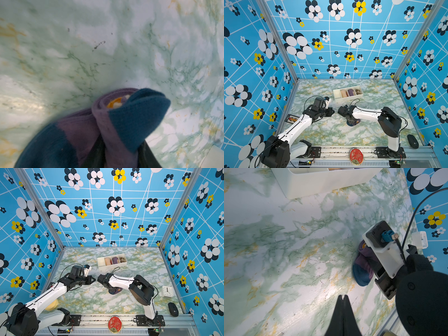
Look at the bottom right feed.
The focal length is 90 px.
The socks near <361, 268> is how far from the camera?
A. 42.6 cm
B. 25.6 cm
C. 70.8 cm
B
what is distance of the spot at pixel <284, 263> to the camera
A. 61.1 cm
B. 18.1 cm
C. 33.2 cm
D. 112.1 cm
B
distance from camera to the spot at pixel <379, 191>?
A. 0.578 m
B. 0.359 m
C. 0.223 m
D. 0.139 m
B
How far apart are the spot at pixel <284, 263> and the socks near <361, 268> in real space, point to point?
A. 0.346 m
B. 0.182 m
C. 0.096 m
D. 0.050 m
B
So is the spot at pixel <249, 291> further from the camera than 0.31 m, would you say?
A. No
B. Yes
A
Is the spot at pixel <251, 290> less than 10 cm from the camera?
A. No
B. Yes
A
